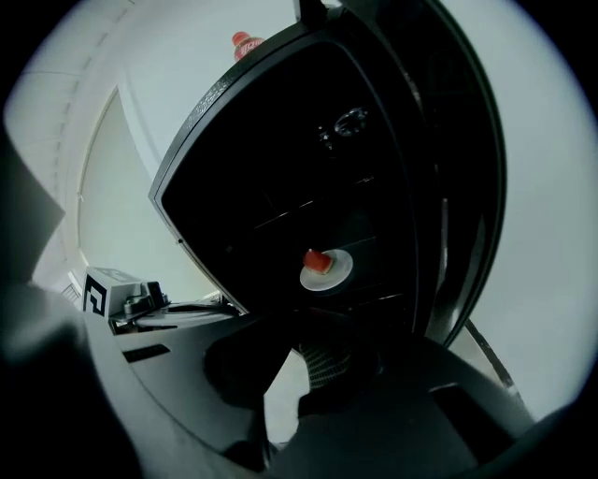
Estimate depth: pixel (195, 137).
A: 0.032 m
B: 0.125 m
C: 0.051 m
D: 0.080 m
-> B
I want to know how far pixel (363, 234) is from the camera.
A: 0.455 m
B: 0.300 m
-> A
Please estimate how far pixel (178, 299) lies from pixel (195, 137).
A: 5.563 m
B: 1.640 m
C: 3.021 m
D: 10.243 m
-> B
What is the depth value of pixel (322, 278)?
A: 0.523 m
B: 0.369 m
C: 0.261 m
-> B
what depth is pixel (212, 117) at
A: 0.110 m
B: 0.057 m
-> A
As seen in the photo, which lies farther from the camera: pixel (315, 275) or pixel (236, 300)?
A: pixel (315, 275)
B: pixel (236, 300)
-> A
